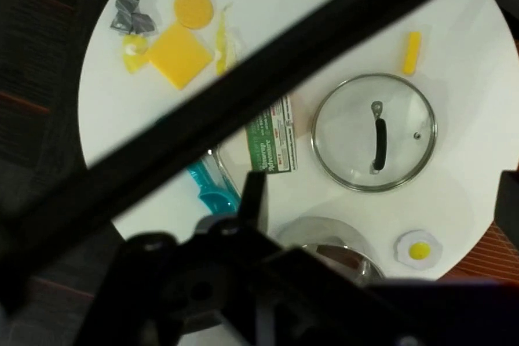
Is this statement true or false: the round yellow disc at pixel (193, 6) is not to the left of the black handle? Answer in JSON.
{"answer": "false"}
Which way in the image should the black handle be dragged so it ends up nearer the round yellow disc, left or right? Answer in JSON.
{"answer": "left"}
